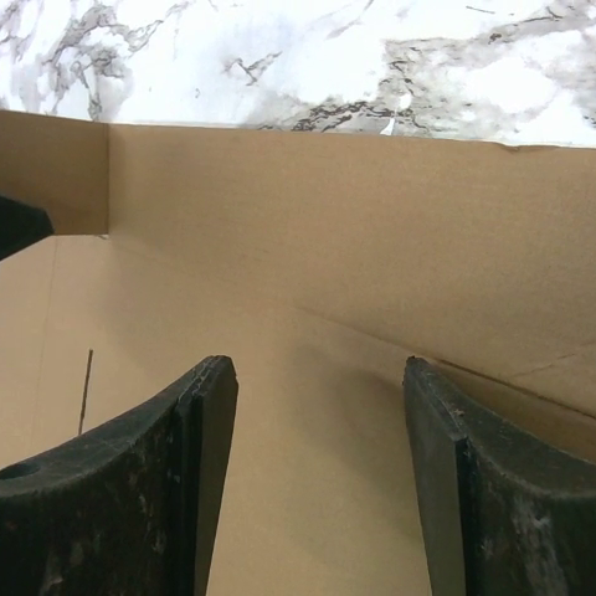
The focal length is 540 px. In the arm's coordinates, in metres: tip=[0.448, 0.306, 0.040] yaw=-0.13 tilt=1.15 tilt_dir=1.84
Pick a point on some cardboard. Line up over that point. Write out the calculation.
Cardboard: at (428, 236)
Where the gripper would land: (369, 369)
Error right in the image ~ 0.023 m
Error up in the image ~ 0.037 m
Image right, in the arm's axes = (cos(yaw), sin(yaw)) = (cos(-0.13), sin(-0.13)) = (0.992, -0.130)
Image up, in the arm's axes = (-sin(yaw), cos(yaw)) = (0.130, 0.992)
Move = error right * image right + error up * image up = 0.023 * (0.992, -0.130) + 0.037 * (0.130, 0.992) = (0.028, 0.034) m
Target = tip + move = (0.448, 0.306) + (0.028, 0.034) = (0.476, 0.340) m
Distance to move = sqrt(0.028**2 + 0.034**2) = 0.044 m
Lined up already (within 0.02 m)? 0.044 >= 0.02, so no
